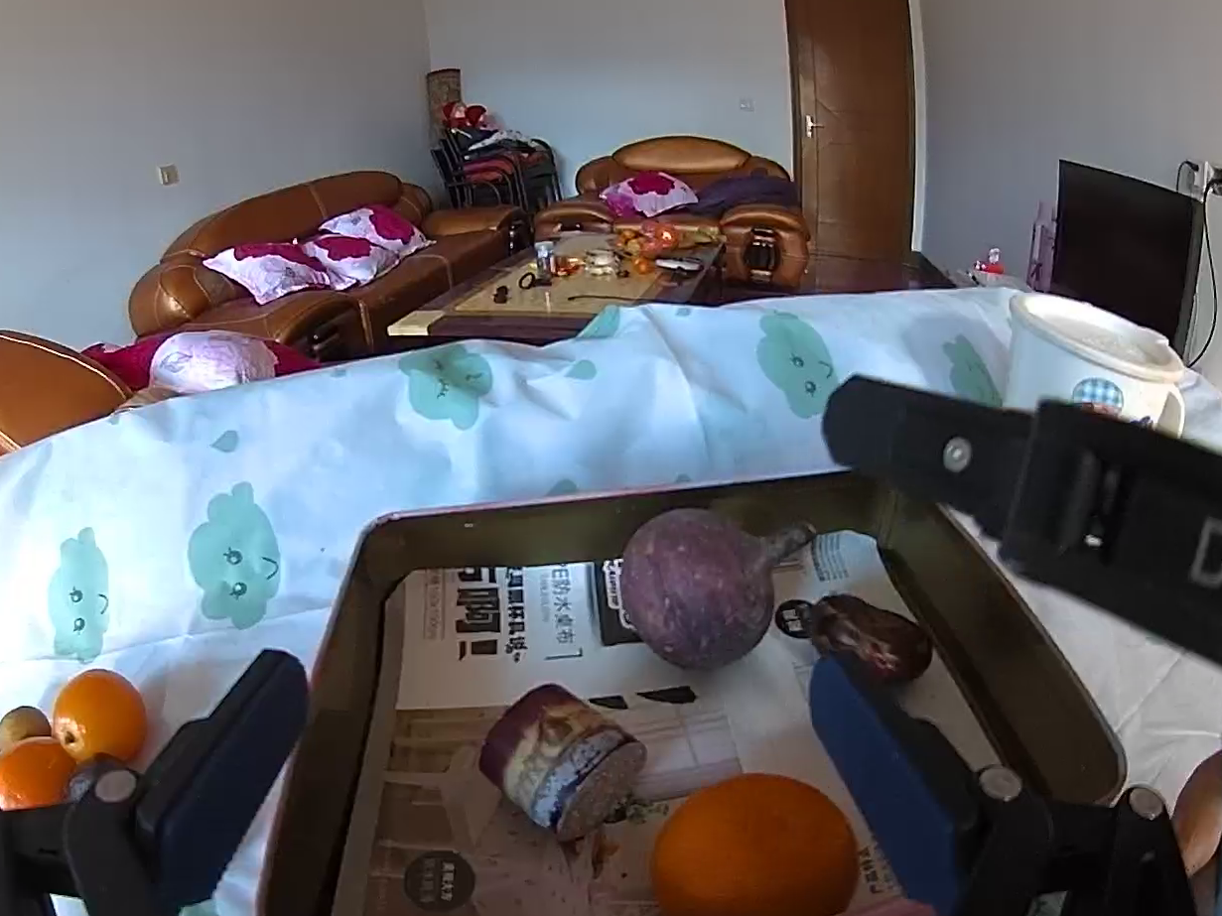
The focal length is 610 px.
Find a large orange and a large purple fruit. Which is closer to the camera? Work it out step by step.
Large orange: at (758, 853), depth ≈ 10.6 cm
Large purple fruit: at (698, 581), depth ≈ 16.9 cm
Compare the depths: 10.6 < 16.9
Closer: large orange
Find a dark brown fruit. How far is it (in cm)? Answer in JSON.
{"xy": [896, 647], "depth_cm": 16.1}
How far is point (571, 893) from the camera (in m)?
0.131
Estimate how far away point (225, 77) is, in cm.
219.5
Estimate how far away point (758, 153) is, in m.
3.564
